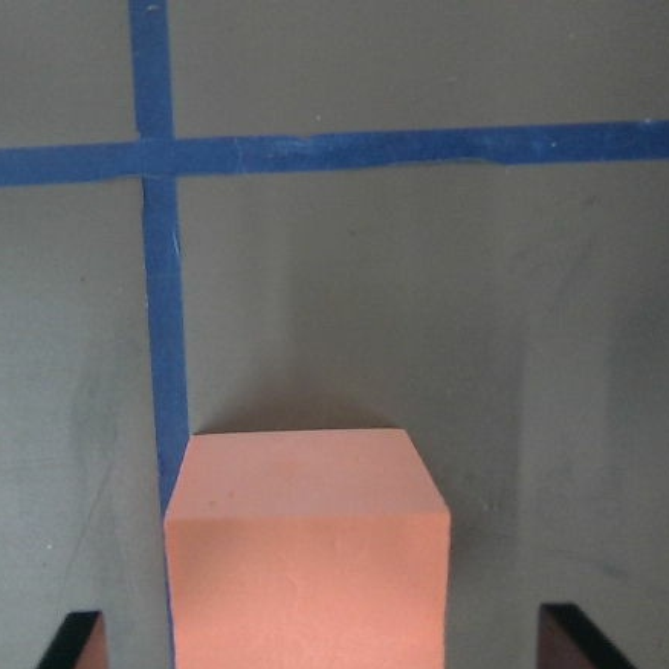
In the wrist camera image, what side-to-side and up-down translation aligns the tool tip with the orange block?
Options: 0.003 meters to the left, 0.022 meters down | 0.003 meters to the left, 0.022 meters up
Answer: 0.003 meters to the left, 0.022 meters up
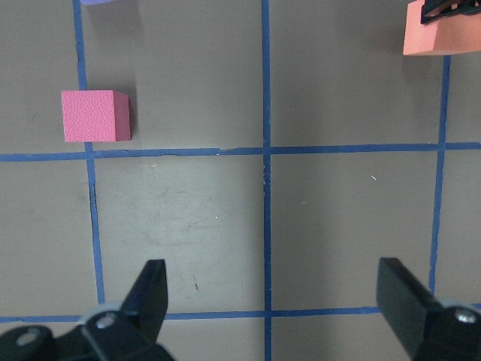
In the wrist camera image, what side-to-side and up-down translation aligns the tool tip with the pinkish-red block at [95, 114]?
Options: 0.193 meters to the left, 0.060 meters down | 0.193 meters to the left, 0.060 meters up | 0.193 meters to the right, 0.060 meters up | 0.193 meters to the right, 0.060 meters down
Answer: 0.193 meters to the left, 0.060 meters up
